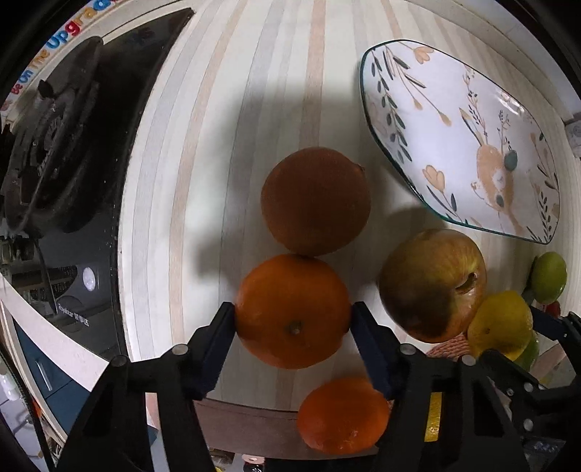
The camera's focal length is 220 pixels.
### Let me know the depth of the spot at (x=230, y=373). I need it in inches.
~5.4 in.

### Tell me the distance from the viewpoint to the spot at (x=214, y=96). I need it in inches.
~4.9 in.

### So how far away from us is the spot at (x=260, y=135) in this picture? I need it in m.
~0.126 m.

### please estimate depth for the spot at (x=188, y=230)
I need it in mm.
~131 mm.

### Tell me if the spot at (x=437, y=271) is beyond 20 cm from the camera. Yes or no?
No.

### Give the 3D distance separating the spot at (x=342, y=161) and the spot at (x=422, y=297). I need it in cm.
~7.5 cm.

